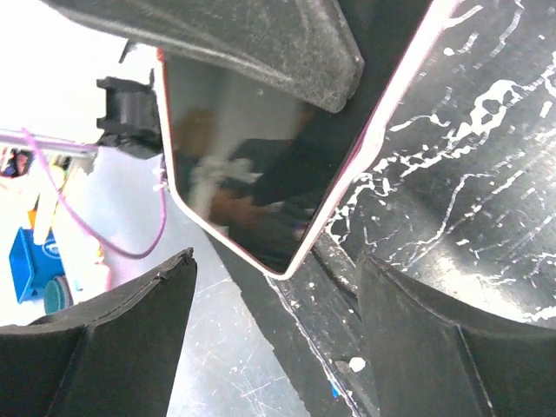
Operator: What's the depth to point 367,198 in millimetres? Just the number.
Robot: 335
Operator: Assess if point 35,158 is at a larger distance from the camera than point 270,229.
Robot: yep
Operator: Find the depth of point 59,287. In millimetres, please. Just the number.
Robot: 1947
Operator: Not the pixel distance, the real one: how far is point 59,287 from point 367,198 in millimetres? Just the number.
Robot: 2151
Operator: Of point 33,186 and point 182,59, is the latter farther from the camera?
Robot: nope
